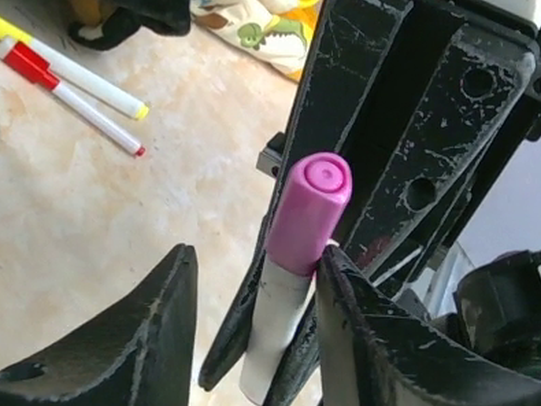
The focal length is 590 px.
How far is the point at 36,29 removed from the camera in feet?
1.254

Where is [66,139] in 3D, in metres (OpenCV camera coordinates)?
(-0.126, -0.039, 0.359)

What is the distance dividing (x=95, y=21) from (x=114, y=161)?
10.8 centimetres

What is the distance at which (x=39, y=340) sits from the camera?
0.942 feet

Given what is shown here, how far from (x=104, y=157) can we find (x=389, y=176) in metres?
0.256

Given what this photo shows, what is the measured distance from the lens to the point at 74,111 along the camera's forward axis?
375 millimetres

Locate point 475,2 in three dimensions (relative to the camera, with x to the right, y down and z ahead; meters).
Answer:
(0.057, -0.056, 0.163)

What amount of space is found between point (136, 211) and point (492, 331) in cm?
27.0

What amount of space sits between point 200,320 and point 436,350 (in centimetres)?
30.4

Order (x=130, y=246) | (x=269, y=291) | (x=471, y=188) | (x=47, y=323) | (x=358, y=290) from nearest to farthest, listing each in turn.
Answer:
(x=358, y=290) → (x=269, y=291) → (x=471, y=188) → (x=47, y=323) → (x=130, y=246)

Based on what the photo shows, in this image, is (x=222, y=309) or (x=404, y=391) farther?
(x=222, y=309)

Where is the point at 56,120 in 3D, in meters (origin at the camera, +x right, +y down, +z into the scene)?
(-0.132, -0.051, 0.360)

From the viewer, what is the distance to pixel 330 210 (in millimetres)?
120

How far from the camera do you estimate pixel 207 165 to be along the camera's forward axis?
1.500 ft

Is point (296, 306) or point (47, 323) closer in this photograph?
point (296, 306)

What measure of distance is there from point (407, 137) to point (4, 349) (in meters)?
0.212

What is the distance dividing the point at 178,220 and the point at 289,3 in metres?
0.276

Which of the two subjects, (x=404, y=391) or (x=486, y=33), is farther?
(x=486, y=33)

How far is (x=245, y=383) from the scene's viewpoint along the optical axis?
175 mm

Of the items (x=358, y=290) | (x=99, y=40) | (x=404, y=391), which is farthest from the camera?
(x=99, y=40)

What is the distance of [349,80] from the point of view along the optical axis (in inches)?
6.42

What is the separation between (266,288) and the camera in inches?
5.92

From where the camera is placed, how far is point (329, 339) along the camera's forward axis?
0.111 metres
